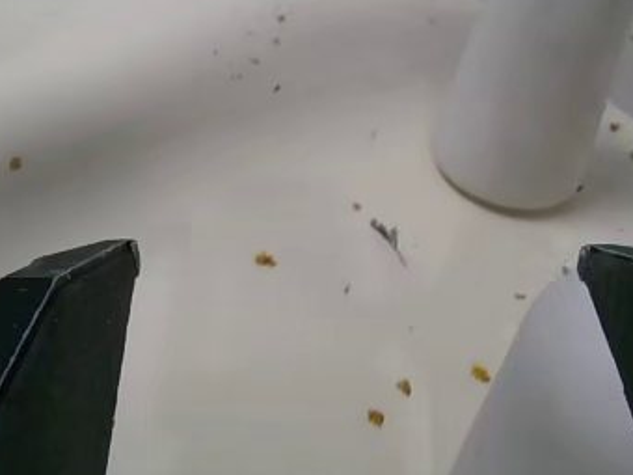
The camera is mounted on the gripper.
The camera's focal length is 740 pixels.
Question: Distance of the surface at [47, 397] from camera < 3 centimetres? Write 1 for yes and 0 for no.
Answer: 0

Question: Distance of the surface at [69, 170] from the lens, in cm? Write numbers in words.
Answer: thirty-five centimetres

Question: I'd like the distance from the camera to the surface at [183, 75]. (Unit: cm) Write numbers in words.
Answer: forty-two centimetres

